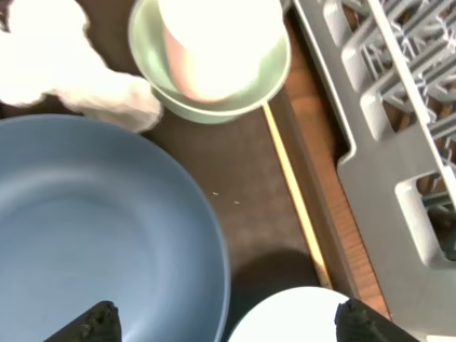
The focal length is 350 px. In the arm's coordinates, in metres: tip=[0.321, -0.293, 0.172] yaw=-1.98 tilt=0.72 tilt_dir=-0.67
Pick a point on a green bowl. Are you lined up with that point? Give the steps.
Green bowl: pixel (217, 112)
Where the gripper would land if lowered straight down: (172, 292)
Error right in the image ≈ 0.023 m
Error up in the image ≈ 0.126 m
Image right, in the arm's axes = (cos(yaw), sin(yaw)) = (cos(-1.98), sin(-1.98)) = (-0.398, -0.917)
Image up, in the arm's axes = (-sin(yaw), cos(yaw)) = (0.917, -0.398)
Move = error right × image right + error up × image up = 0.023 × (-0.398, -0.917) + 0.126 × (0.917, -0.398) = (0.106, -0.071) m
Target = tip + move = (0.321, -0.293) + (0.106, -0.071) = (0.427, -0.364) m
Distance to move = √(0.106² + (-0.071)²) = 0.128 m
Lined up (within 0.02 m)? 0.128 ≥ 0.02, so no
